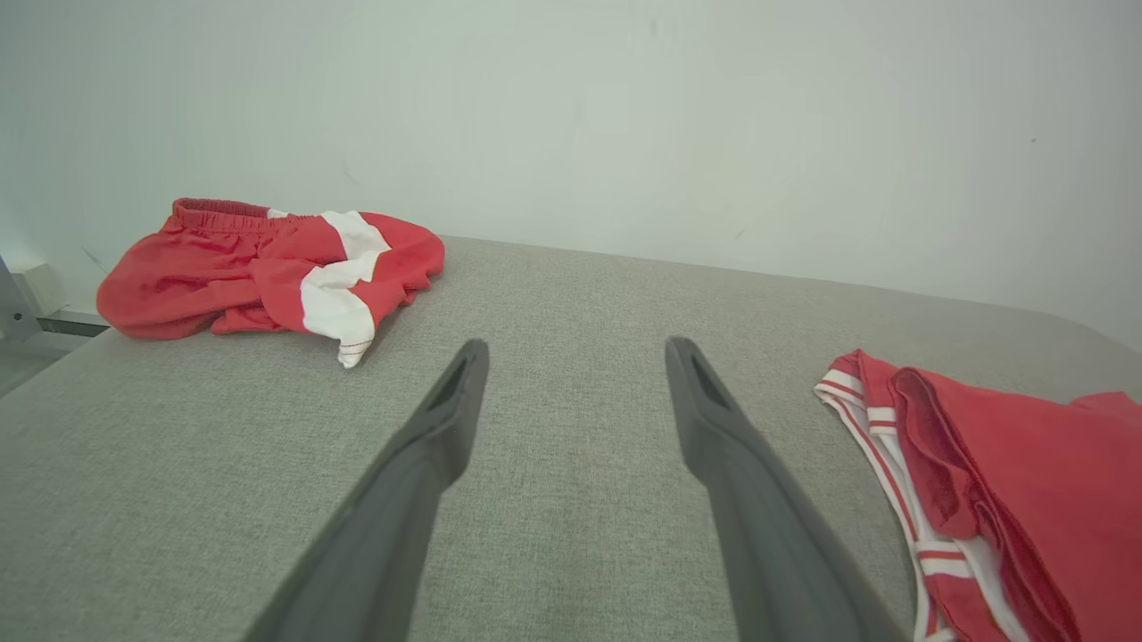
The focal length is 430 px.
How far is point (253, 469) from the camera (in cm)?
21.1
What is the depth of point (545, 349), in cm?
30.6
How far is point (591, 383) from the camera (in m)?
0.280
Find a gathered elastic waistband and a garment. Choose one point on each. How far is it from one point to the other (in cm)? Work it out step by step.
Gathered elastic waistband: at (200, 212), depth ~ 34.5 cm
Garment: at (247, 268), depth ~ 31.8 cm
Offset across the image ~ 8.1 cm
Depth offset = 34.5 - 31.8 = 2.7 cm
Total distance = sqrt(offset across the image**2 + depth offset**2) = sqrt(8.1**2 + 2.7**2) = 8.5 cm
